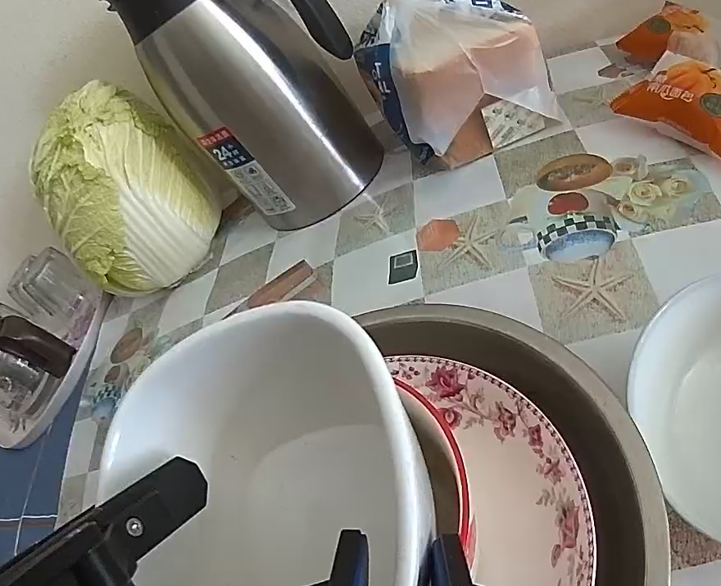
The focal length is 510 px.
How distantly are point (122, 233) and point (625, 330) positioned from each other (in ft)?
1.256

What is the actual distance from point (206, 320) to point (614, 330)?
320mm

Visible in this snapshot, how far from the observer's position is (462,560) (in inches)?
3.63

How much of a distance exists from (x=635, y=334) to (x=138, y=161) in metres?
0.382

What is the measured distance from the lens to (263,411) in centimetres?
16.4

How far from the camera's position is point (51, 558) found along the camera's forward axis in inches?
3.27

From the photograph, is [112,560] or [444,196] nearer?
[112,560]

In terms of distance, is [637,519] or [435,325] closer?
[637,519]

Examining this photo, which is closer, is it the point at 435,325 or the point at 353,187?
the point at 435,325

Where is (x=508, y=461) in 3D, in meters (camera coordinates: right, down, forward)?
(0.059, 0.065, 0.185)

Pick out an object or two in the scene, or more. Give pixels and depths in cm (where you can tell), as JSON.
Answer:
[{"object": "red-rimmed dish", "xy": [460, 484]}, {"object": "basin", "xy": [619, 411], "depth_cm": 15.4}, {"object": "floral plate", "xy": [546, 492], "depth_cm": 16.5}]

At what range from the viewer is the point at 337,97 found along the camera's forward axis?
0.387 metres

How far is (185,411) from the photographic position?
6.24 inches

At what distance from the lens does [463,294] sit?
29.9 cm

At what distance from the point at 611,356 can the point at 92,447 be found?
430 mm

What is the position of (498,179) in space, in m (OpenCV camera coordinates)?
(0.096, -0.084, 0.345)

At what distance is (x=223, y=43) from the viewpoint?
0.324 m

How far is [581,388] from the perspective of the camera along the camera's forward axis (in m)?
0.167
